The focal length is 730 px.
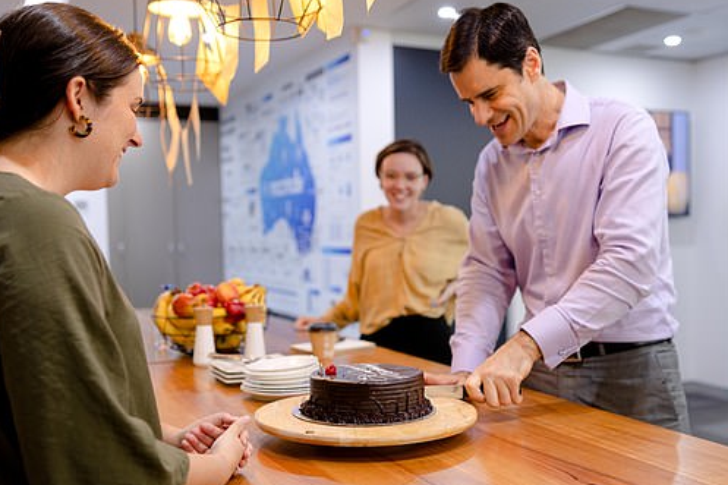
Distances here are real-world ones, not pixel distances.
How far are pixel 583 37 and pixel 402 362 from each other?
12.6ft

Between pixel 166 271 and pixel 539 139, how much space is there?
6.43 metres

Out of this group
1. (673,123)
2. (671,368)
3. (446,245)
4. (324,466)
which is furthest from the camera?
(673,123)

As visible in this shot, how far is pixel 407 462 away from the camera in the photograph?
1301 millimetres

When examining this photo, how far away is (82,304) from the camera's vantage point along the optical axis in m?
0.86

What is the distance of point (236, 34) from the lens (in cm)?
223

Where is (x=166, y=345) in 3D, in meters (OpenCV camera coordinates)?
(-0.72, 0.37, 2.64)

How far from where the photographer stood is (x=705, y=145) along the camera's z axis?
6.04m

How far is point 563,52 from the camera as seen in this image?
5.66m

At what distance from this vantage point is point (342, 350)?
2.49 m

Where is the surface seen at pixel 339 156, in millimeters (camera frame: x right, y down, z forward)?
(-183, -630, 5284)

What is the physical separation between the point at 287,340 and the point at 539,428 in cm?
140

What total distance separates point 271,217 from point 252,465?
5.48m

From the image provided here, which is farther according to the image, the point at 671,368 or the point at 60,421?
the point at 671,368

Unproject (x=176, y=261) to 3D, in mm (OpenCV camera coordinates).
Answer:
(-2044, 208, 7860)

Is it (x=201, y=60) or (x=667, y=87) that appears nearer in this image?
(x=201, y=60)

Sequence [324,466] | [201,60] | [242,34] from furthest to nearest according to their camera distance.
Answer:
[242,34] > [201,60] > [324,466]

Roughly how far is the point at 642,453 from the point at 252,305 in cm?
128

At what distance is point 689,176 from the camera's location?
6060 millimetres

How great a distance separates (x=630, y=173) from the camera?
172 centimetres

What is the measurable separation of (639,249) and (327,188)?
3.99 m

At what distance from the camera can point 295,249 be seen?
618 centimetres

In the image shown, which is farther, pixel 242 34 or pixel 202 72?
pixel 242 34
